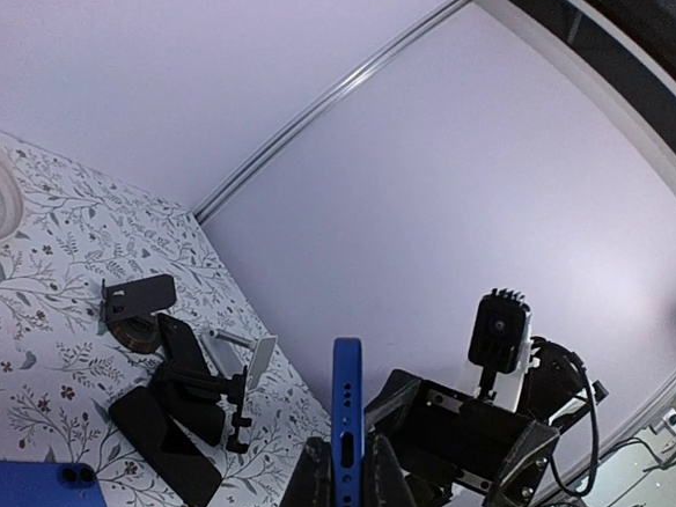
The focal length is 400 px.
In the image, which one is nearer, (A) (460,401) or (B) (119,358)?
(A) (460,401)

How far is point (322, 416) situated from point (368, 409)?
0.592 meters

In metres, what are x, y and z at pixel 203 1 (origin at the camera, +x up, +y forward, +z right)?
(0.406, 0.524, -0.220)

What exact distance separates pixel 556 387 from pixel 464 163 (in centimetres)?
63.8

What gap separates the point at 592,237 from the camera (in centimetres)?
72.5

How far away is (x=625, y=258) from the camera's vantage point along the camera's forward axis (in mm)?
696

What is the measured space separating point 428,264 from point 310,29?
550mm

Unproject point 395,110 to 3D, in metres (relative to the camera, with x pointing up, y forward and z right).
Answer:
(0.340, 0.892, 0.135)

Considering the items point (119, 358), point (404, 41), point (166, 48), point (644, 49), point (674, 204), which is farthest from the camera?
point (644, 49)

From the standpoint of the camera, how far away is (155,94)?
0.614m

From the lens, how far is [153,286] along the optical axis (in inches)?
18.21

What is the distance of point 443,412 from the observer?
25.9 centimetres

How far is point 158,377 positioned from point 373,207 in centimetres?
58.6

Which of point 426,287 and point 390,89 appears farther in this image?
point 390,89

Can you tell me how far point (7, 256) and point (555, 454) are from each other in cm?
98.4

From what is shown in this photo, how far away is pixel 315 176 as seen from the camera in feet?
3.012

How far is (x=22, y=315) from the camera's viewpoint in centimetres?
31.5

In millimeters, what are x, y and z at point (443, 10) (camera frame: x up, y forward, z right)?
(638, 880, 276)

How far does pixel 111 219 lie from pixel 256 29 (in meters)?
0.428

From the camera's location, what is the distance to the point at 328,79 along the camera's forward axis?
0.884 m

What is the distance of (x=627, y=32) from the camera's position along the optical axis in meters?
1.494

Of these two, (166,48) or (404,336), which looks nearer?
(166,48)

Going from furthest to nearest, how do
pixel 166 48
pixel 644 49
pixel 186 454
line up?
pixel 644 49 > pixel 166 48 > pixel 186 454
